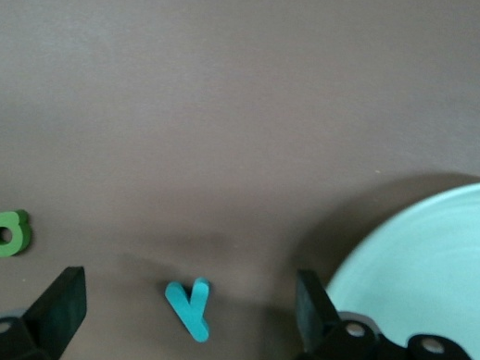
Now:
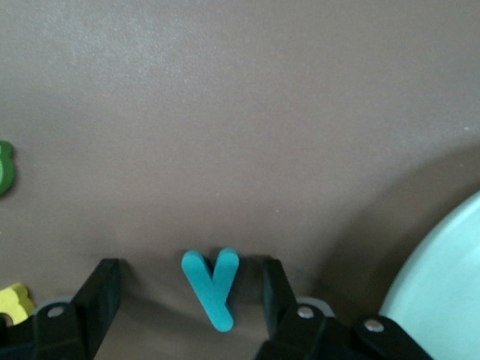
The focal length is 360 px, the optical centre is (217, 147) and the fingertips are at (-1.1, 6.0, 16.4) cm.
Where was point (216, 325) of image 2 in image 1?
[195, 337]
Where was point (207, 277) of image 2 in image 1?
[186, 301]
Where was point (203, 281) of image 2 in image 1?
[182, 305]
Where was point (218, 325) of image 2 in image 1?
[196, 337]
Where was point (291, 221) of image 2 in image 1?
[247, 256]
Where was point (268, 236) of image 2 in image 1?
[229, 269]
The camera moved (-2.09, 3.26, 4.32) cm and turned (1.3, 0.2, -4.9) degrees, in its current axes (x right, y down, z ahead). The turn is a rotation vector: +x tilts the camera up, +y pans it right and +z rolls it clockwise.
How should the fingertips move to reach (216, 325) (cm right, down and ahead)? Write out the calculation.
Match in image 1: (195, 337)
Lens distortion: small
With the camera's turn undone = (195, 337) rotated by (-1.3, -0.2, 4.9) degrees = (177, 345)
Parallax in x = 177 - 216 = -39 px
Pixels from centre = 177 - 217 = -40 px
Depth = (focal length * move right - pixels from centre * move ahead) / parallax = (360 * (-2.09) - (-40) * 4.32) / (-39) = (-752.4 - (-172.8)) / (-39) = -579.6 / (-39) = 14.9 cm
Right of the camera = (x - centre x) * depth / focal length = (216 - 217) * 14.9 / 360 = 0.0 cm
Down from the camera = (y - centre y) * depth / focal length = (325 - 147) * 14.9 / 360 = 7.4 cm
Offset = (right, down, depth) - fingertips = (0.0, 7.4, 14.9) - (-1.1, 6.0, 16.4) = (1.1, 1.4, -1.5) cm
Would closing now pinch that exact spot? maybe
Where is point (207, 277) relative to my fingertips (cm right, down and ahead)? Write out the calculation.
Match in image 1: (186, 301)
Lens distortion: small
With the camera's turn undone = (186, 301) rotated by (-1.3, -0.2, 4.9) degrees = (171, 307)
Parallax in x = 171 - 207 = -36 px
Pixels from centre = 171 - 217 = -46 px
Depth = (focal length * move right - pixels from centre * move ahead) / parallax = (360 * (-2.09) - (-46) * 4.32) / (-36) = (-752.4 - (-198.72)) / (-36) = -553.68 / (-36) = 15.4 cm
Right of the camera = (x - centre x) * depth / focal length = (207 - 217) * 15.4 / 360 = -0.4 cm
Down from the camera = (y - centre y) * depth / focal length = (277 - 147) * 15.4 / 360 = 5.6 cm
Offset = (right, down, depth) - fingertips = (-0.4, 5.6, 15.4) - (-1.1, 6.0, 16.4) = (0.7, -0.4, -1.0) cm
Would closing now pinch that exact spot? yes
